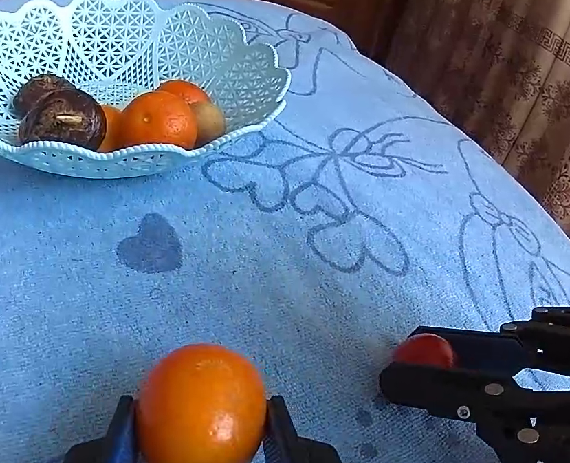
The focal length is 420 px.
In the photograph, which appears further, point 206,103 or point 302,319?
point 206,103

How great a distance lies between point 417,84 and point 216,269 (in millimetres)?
1208

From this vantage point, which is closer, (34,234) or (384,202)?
(34,234)

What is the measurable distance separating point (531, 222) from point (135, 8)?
1.250 ft

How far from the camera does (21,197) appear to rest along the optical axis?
185mm

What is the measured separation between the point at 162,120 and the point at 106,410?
5.17 inches

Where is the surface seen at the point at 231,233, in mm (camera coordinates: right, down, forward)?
(-26, 1, 209)

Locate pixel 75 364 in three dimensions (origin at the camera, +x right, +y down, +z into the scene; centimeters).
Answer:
(-7.5, 4.7, 13.2)

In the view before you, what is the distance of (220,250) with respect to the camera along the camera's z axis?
0.652ft

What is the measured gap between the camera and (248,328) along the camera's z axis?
0.556ft

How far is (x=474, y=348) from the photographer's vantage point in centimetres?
16.9

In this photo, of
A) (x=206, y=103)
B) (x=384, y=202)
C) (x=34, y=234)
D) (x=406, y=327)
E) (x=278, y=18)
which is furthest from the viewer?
(x=278, y=18)

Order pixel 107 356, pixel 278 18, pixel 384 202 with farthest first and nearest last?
pixel 278 18
pixel 384 202
pixel 107 356

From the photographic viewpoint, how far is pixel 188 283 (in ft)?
0.583

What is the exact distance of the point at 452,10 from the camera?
40.40 inches

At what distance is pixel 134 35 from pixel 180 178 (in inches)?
6.15

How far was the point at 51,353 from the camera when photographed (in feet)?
0.433

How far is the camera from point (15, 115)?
0.748 feet

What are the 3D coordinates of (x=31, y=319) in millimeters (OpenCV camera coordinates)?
(-97, 32, 139)

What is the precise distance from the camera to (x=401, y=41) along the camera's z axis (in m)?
1.245

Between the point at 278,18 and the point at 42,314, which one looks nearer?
the point at 42,314

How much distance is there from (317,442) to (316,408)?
62 millimetres

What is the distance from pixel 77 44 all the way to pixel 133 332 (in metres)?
0.250
